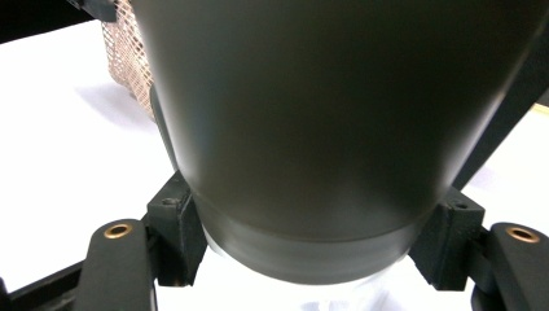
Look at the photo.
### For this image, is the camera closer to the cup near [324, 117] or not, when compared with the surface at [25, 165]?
Yes.

